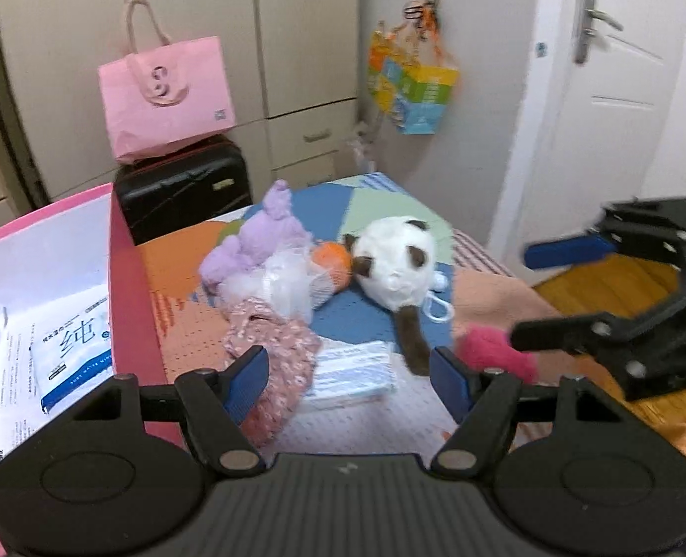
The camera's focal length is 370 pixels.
From the look of it, the surface at x=536, y=231 is 0.975 meters from the camera.
Of the colourful bag at x=411, y=89 and the white-and-brown plush ball at x=399, y=263, the shallower in depth is the white-and-brown plush ball.
The pink tote bag at x=165, y=97 lies at a distance from the purple plush at x=267, y=243 of about 0.683 meters.
Looking through the camera, the black suitcase at x=183, y=188 is about 0.789 meters away.
Of the purple plush at x=267, y=243 and the white door at x=605, y=94, the lower depth value goes to the purple plush.
